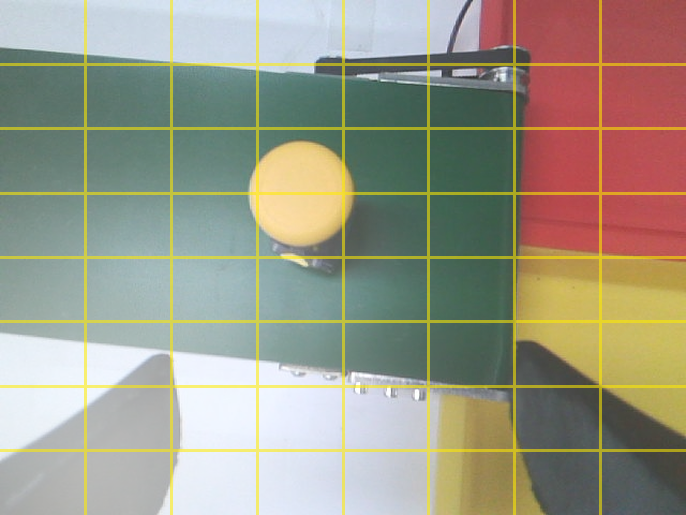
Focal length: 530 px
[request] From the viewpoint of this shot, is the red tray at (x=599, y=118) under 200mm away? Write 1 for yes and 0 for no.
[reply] 0
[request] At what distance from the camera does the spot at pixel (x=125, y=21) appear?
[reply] ~363mm
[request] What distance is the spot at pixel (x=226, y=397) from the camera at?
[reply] ~318mm
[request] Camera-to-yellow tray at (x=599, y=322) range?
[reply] ~317mm
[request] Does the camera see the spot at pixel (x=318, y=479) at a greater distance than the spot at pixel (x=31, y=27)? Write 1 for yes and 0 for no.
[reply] 0
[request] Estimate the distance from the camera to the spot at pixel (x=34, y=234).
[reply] ~265mm
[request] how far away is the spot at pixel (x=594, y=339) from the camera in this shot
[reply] ~315mm
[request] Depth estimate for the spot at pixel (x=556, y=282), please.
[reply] ~322mm
